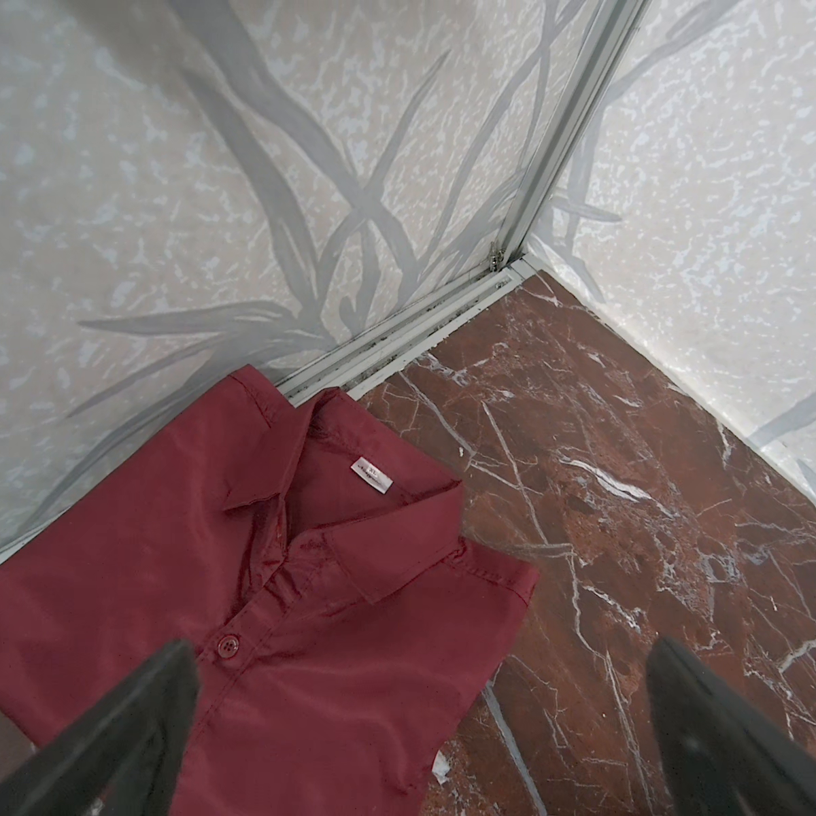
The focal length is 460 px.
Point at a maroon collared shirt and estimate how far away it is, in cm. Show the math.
Location: (347, 616)
Endpoints: (89, 492), (436, 751)
Span in pixels = sqrt((436 - 89)^2 + (751 - 492)^2) = 433 px
Actual span: about 26.7 cm
Distance = focal length * actual span / span in pixels = 460 * 26.7 / 433 = 28.4 cm
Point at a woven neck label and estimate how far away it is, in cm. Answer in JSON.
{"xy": [365, 468], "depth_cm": 35.9}
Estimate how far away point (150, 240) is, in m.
0.266
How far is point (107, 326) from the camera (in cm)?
28.2
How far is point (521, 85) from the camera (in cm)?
43.6
